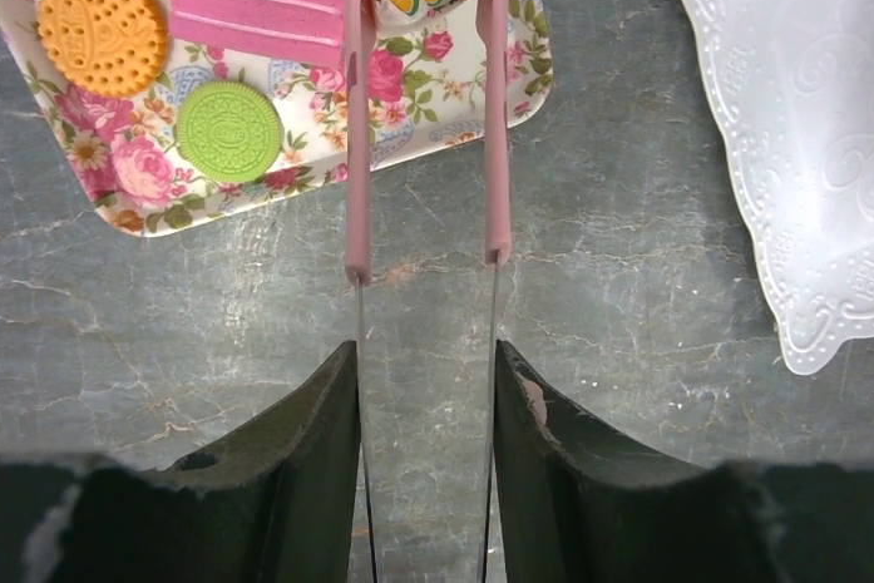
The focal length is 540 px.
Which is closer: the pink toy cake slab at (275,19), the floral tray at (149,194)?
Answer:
The pink toy cake slab
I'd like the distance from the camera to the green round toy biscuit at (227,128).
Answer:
23.6 centimetres
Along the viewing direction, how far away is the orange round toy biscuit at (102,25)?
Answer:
21.4 centimetres
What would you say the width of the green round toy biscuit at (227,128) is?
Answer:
4.4 centimetres
